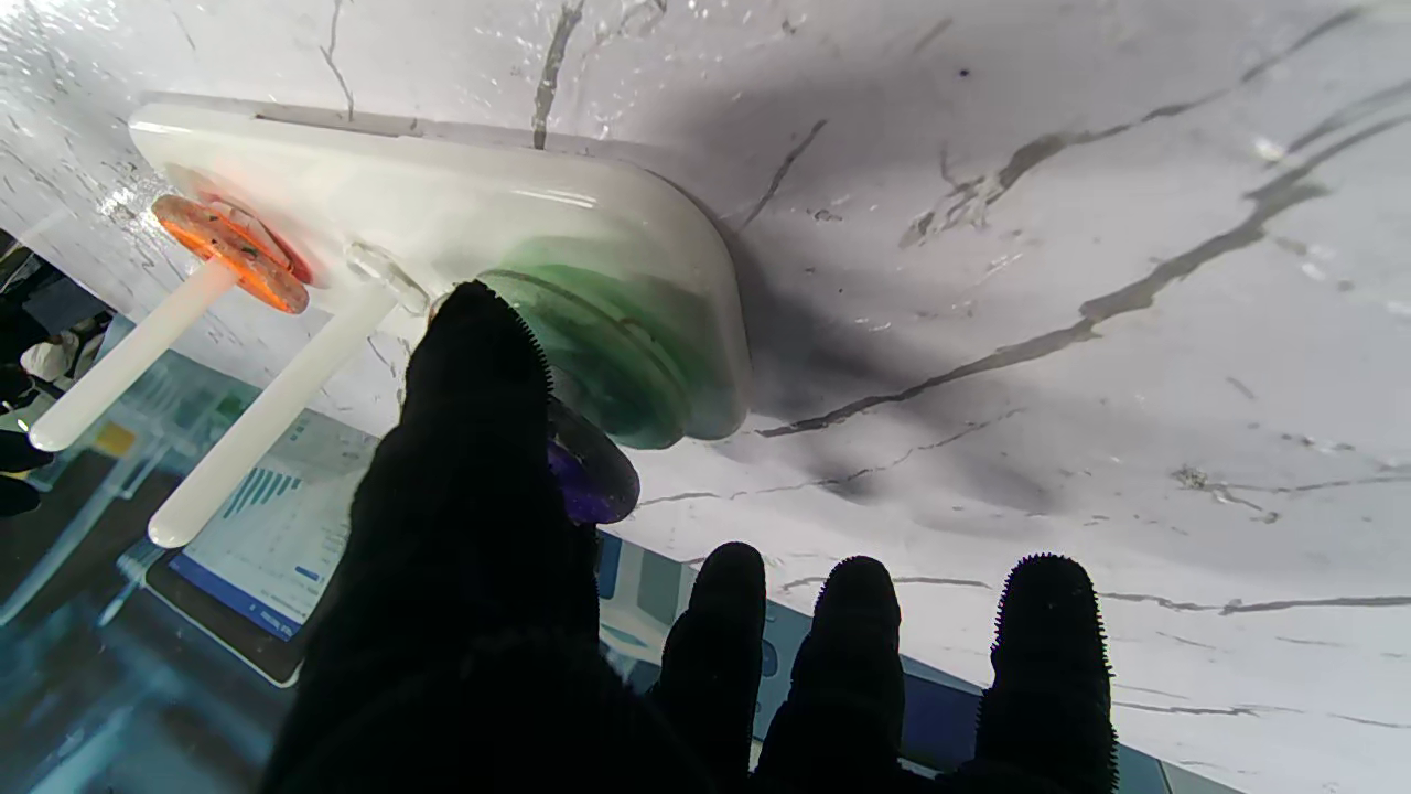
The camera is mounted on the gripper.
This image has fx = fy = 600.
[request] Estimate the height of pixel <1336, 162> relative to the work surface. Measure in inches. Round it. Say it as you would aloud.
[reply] Zero inches.
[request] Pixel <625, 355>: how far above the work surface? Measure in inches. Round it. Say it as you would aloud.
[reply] One inch.
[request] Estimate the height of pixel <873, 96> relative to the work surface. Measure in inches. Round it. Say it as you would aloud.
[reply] Zero inches.
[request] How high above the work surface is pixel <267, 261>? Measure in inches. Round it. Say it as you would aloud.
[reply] One inch.
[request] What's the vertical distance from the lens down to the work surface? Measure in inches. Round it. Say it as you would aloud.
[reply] Three inches.
